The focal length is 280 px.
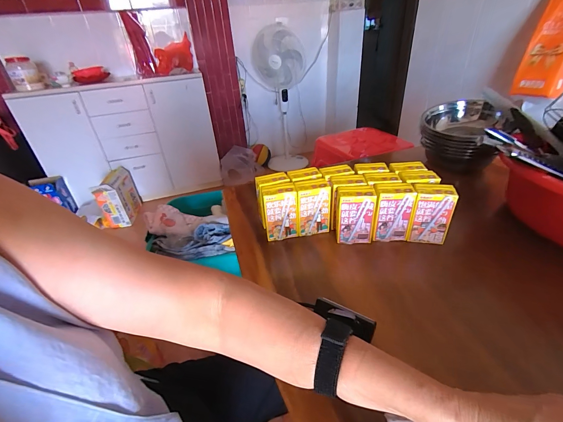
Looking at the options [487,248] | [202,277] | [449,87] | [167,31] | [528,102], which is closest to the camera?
[202,277]

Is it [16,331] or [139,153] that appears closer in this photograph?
[16,331]

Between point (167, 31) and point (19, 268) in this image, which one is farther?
point (167, 31)

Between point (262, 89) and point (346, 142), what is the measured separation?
66.25 inches

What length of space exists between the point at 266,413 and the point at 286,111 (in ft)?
7.563

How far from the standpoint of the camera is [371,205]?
49.2cm

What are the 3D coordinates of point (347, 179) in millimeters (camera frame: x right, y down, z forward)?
(129, -62, 545)

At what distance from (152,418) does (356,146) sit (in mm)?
980

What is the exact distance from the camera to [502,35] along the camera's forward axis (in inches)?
51.20

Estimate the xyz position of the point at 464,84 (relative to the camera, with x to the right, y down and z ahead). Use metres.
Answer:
(1.041, -0.722, 1.581)

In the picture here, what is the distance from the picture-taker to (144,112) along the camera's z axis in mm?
2016

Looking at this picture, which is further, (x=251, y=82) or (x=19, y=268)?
(x=251, y=82)

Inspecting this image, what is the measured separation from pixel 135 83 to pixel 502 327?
2.317 metres

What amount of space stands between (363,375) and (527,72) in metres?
1.356

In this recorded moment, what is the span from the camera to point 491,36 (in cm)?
134.7

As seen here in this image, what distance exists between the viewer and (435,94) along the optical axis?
174.6cm

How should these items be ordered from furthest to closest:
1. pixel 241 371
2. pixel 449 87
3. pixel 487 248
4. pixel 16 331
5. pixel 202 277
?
pixel 449 87 → pixel 241 371 → pixel 487 248 → pixel 202 277 → pixel 16 331

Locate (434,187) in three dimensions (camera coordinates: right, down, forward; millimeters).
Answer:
(273, -42, 496)

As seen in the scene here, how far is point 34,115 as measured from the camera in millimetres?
1907

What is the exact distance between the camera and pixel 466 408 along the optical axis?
0.204 meters

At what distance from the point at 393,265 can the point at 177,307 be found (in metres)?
0.386

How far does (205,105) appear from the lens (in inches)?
80.90

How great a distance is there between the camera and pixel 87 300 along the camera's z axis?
0.723 feet
